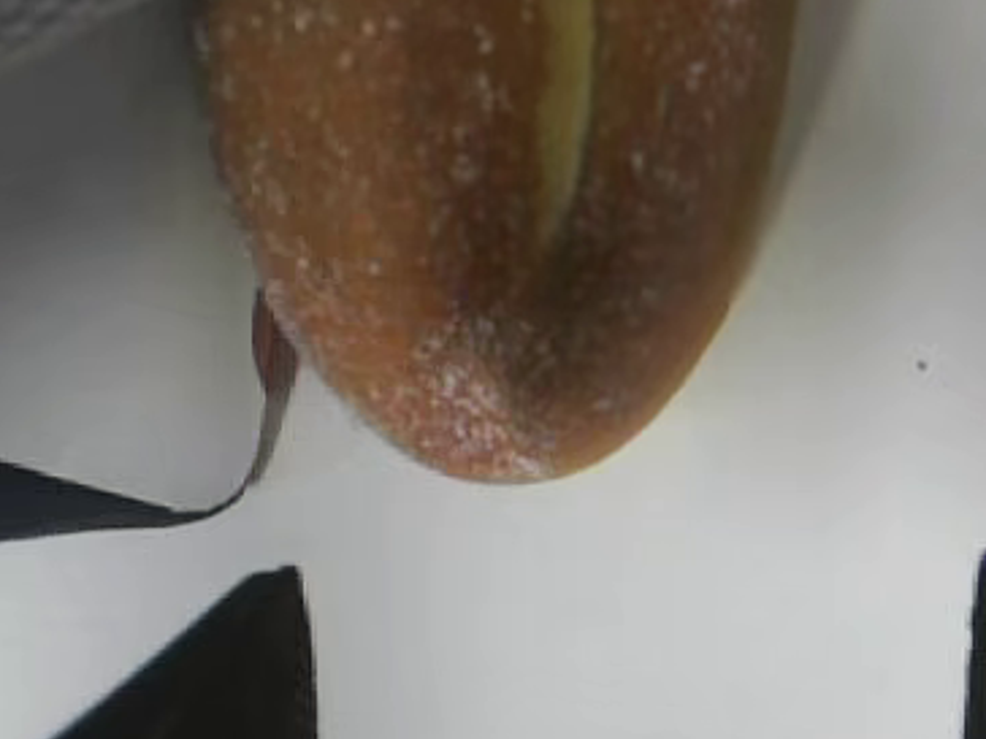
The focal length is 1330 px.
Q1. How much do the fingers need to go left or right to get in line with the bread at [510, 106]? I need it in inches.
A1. left 0.5 inches

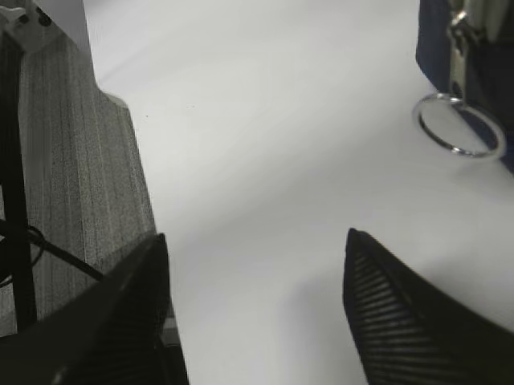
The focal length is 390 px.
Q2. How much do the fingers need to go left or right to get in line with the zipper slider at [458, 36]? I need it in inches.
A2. right 2.3 inches

